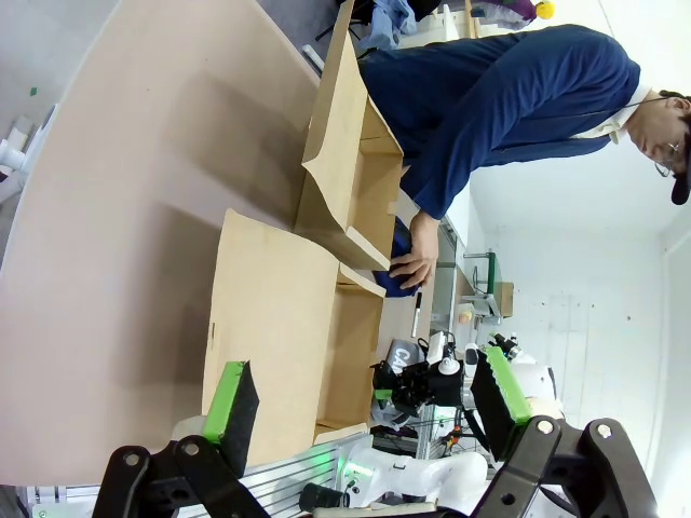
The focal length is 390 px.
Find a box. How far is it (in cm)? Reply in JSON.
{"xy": [296, 313], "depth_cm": 42.6}
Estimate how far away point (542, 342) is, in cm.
320.6
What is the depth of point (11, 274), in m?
0.22
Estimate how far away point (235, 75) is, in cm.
43.7
